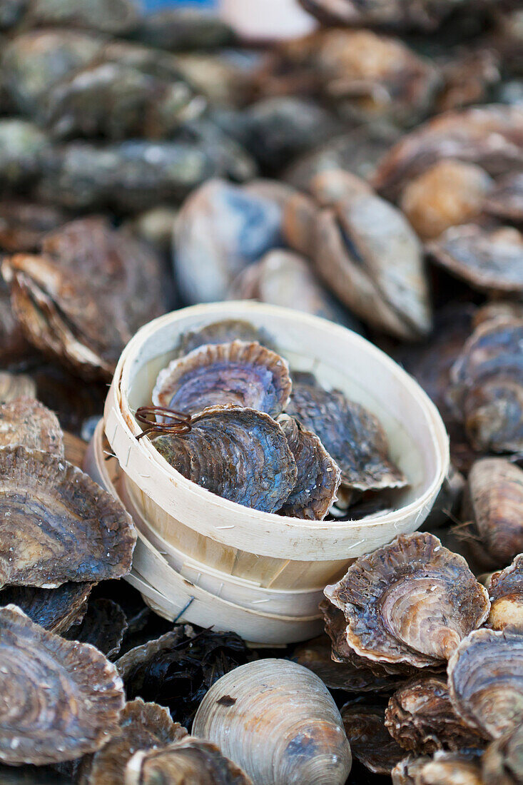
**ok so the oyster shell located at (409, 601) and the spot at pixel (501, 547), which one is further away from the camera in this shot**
The spot at pixel (501, 547).

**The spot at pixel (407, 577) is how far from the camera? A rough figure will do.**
Approx. 17 inches.

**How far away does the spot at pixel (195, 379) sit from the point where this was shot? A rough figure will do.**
Approx. 20 inches.

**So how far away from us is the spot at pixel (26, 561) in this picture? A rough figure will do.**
Approx. 17 inches.

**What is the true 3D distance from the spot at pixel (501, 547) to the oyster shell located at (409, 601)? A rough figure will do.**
Approx. 4 inches.

